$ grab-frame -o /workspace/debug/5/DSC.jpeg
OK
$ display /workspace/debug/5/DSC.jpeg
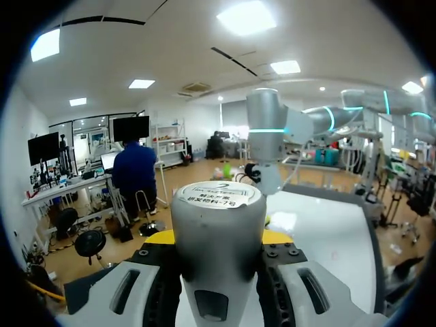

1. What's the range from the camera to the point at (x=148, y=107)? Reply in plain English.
Judging by eye, the point at (x=148, y=107) is 4.15 m from the camera.
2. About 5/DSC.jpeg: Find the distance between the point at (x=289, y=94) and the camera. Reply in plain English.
The point at (x=289, y=94) lies at roughly 4.21 m from the camera.
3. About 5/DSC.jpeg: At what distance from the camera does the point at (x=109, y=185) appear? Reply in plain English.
The z-distance from the camera to the point at (x=109, y=185) is 1.36 m.
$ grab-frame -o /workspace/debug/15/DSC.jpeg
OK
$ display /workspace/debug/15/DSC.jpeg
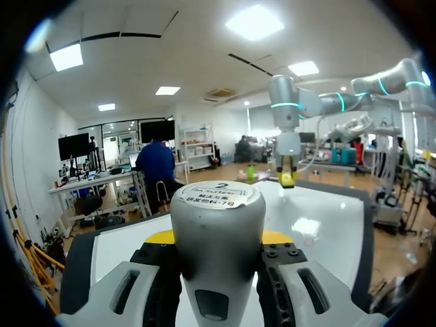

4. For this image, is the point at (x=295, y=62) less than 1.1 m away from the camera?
no
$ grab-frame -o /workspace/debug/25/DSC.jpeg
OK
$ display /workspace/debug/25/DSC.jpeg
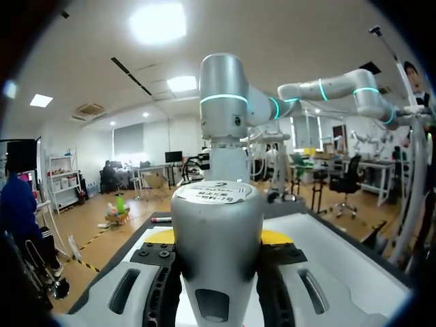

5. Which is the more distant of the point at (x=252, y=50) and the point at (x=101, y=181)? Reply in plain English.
When the point at (x=252, y=50) and the point at (x=101, y=181) are compared by camera distance, the farther is the point at (x=101, y=181).
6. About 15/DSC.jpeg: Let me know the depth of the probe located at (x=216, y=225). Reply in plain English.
The depth at the probe located at (x=216, y=225) is 0.06 m.
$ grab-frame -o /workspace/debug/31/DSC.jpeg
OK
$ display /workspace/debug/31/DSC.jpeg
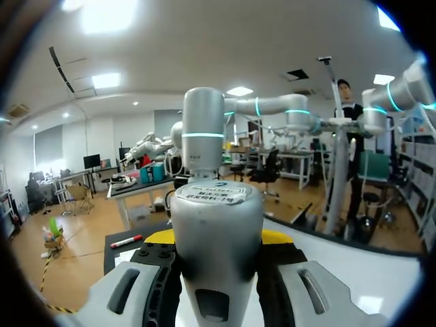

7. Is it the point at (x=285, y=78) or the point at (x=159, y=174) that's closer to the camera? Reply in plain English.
Of the point at (x=159, y=174) and the point at (x=285, y=78), the one nearer the lens is the point at (x=159, y=174).
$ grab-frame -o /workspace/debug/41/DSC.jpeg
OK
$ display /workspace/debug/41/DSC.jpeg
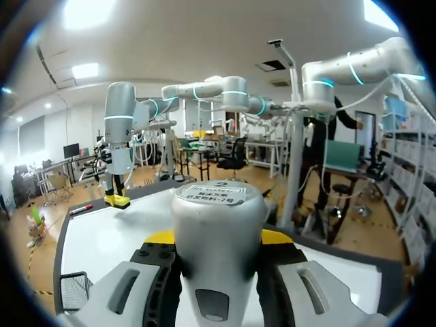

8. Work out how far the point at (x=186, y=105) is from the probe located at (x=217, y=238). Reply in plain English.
The Euclidean distance from the point at (x=186, y=105) to the probe located at (x=217, y=238) measures 5.39 m.
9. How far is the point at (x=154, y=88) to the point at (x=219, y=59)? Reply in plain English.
The direct distance between the point at (x=154, y=88) and the point at (x=219, y=59) works out to 2.41 m.
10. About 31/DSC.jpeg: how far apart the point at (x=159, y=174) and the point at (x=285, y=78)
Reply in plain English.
The distance of the point at (x=159, y=174) from the point at (x=285, y=78) is about 3.43 m.
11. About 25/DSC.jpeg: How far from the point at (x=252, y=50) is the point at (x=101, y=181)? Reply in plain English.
The point at (x=252, y=50) lies at a distance from the point at (x=101, y=181) of about 5.84 m.
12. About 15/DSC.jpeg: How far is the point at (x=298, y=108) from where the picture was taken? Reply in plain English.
The distance from the camera to the point at (x=298, y=108) is 0.41 m.
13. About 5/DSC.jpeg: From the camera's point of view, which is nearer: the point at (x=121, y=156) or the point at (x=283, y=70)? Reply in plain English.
The nearer to the camera, of the point at (x=121, y=156) and the point at (x=283, y=70), is the point at (x=121, y=156).
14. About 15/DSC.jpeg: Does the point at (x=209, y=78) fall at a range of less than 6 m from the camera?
yes
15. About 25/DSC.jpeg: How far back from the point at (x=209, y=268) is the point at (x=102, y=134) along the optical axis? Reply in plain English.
How much farther the point at (x=102, y=134) is than the point at (x=209, y=268) from the camera: 3.81 m.
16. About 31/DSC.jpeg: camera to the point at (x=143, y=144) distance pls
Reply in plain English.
Relative to the camera, the point at (x=143, y=144) sits at a depth of 1.29 m.
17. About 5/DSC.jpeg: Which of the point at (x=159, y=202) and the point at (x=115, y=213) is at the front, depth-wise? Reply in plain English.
Comparing how far the point at (x=159, y=202) and the point at (x=115, y=213) are from the camera, the nearer is the point at (x=115, y=213).
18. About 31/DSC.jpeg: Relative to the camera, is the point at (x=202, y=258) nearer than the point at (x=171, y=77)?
yes
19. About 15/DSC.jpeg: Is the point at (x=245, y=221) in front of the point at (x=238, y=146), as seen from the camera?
yes
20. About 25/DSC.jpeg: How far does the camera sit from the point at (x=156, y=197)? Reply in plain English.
The depth of the point at (x=156, y=197) is 3.60 m.
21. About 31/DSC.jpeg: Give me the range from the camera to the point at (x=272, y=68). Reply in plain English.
The z-distance from the camera to the point at (x=272, y=68) is 2.37 m.
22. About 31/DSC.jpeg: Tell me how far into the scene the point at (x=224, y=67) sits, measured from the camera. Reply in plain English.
The camera's distance to the point at (x=224, y=67) comes out to 2.42 m.
